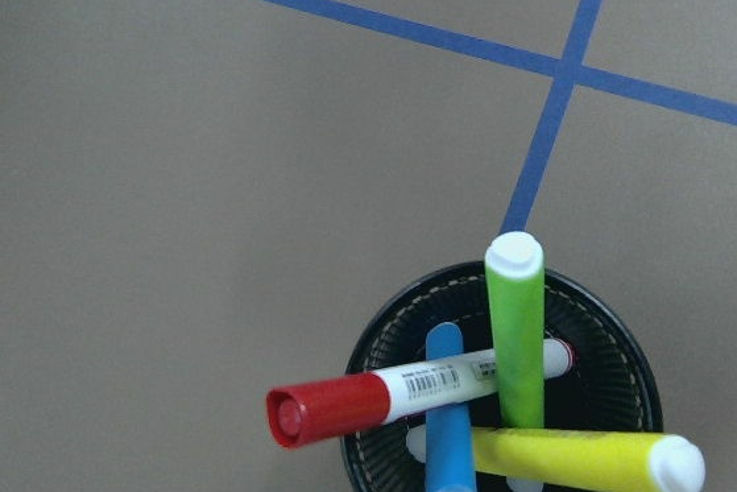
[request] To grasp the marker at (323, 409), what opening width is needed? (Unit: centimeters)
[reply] 1.4
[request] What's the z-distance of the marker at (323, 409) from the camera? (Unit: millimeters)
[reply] 152
